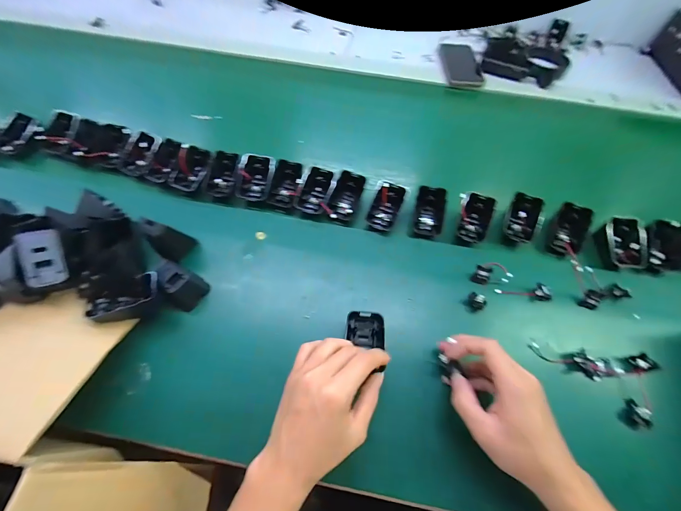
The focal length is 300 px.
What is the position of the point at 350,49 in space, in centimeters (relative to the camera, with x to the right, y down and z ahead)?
(2.3, -47.1, 68.4)

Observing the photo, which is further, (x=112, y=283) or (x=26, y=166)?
(x=26, y=166)

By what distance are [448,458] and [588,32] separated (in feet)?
3.38

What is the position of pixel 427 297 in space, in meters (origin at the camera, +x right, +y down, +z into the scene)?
(0.111, 0.054, 0.382)

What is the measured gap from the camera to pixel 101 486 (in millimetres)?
269

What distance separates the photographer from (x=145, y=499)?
0.30 meters

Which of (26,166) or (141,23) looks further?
(141,23)

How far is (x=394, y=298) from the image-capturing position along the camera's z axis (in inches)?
15.27

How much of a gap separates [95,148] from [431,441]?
63.8cm

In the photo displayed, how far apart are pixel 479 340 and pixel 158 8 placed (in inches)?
39.89

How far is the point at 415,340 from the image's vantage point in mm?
365

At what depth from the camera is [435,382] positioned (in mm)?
342

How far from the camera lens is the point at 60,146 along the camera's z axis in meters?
0.48

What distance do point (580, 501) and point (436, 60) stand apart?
79.0 cm

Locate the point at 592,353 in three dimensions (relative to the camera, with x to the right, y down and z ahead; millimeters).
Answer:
(296, 115, 351)

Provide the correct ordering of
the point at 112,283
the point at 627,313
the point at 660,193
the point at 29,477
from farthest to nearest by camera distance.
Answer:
the point at 660,193 → the point at 627,313 → the point at 112,283 → the point at 29,477

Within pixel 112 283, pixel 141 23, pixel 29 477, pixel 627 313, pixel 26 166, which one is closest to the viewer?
pixel 29 477

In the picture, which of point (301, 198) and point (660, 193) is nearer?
point (301, 198)

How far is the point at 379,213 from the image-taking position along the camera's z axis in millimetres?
439

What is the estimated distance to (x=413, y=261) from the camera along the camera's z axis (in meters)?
0.41

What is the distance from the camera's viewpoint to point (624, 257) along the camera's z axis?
411mm

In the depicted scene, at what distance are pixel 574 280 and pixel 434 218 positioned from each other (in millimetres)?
199

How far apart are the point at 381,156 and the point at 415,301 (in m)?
0.44
